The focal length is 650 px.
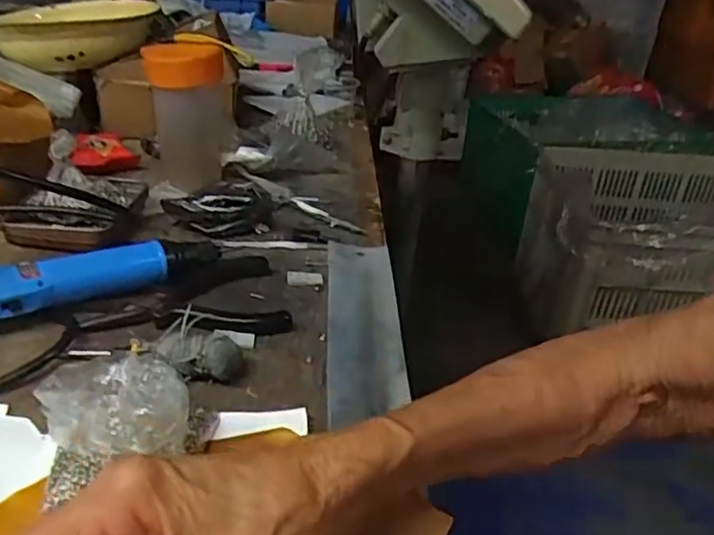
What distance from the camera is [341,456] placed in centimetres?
24.9

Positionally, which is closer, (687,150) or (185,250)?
(185,250)

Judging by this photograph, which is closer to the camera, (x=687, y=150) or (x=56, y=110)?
(x=56, y=110)

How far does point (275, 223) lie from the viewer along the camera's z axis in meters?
0.620

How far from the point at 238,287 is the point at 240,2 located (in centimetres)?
147.8

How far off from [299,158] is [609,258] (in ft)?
3.209

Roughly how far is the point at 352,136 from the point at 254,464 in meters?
0.694

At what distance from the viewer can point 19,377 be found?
399mm

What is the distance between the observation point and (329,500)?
23.7 cm

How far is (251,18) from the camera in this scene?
5.459 ft

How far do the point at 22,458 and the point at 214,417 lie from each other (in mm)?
107

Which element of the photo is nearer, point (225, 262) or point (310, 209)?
point (225, 262)

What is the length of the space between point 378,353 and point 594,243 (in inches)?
45.26

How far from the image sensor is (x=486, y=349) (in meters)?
1.762

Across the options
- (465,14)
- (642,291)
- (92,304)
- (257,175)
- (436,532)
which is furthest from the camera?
(642,291)

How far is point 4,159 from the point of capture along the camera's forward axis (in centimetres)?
55.0

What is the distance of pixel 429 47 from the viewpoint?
629 millimetres

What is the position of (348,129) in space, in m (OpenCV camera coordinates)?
(-0.012, -0.194, 0.919)

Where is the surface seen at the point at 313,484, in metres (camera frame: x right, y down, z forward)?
(-0.016, 0.079, 0.237)

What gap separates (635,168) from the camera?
1.986 metres

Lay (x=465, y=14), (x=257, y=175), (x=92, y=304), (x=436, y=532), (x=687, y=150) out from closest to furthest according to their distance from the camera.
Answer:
1. (x=436, y=532)
2. (x=92, y=304)
3. (x=465, y=14)
4. (x=257, y=175)
5. (x=687, y=150)

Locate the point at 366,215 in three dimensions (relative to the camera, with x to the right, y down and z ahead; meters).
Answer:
(0.009, -0.052, 0.655)

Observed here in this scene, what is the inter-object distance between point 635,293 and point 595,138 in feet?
2.433
